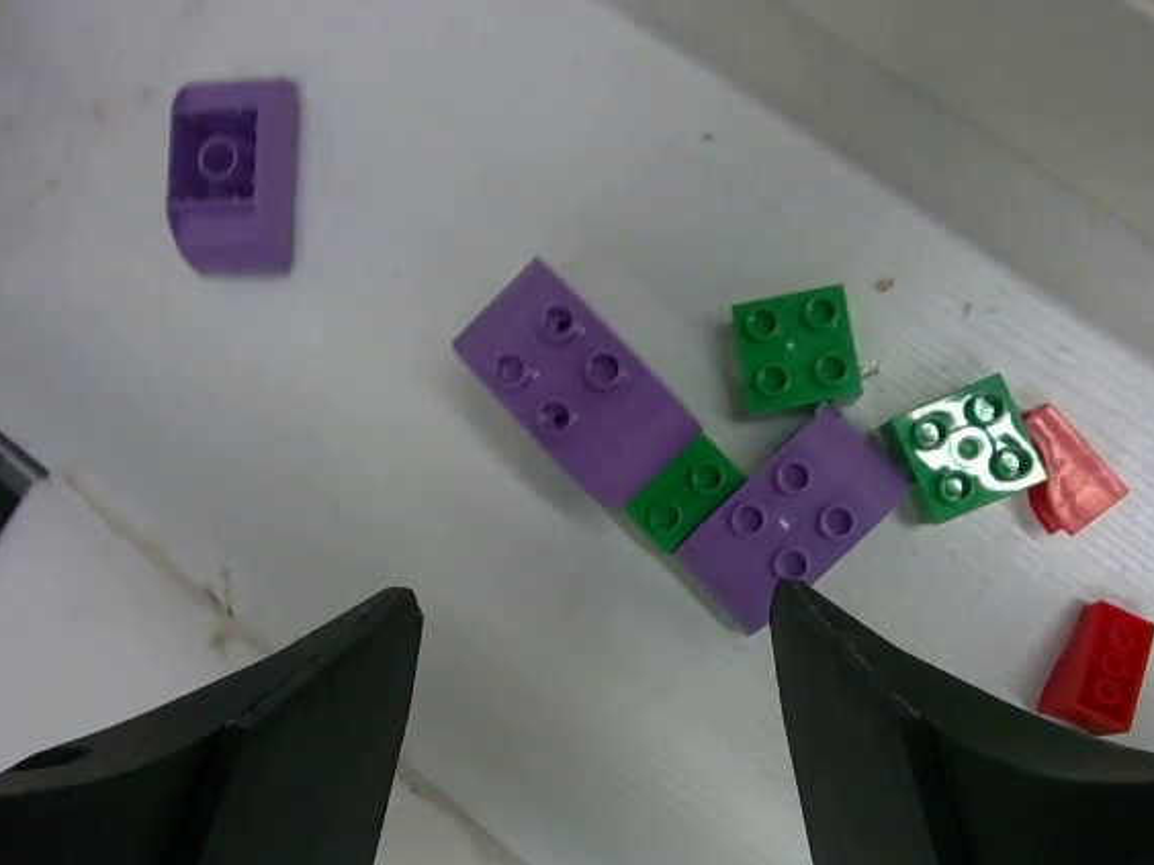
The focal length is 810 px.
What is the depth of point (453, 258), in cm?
25.8
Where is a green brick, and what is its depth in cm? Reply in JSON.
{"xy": [702, 479], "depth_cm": 22.2}
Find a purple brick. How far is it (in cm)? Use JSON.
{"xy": [234, 154], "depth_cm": 24.7}
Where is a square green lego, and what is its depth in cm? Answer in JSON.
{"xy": [792, 338], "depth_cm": 22.4}
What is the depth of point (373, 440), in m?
0.260
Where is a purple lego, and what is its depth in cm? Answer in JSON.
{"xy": [580, 389], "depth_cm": 19.5}
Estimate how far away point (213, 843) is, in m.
0.076
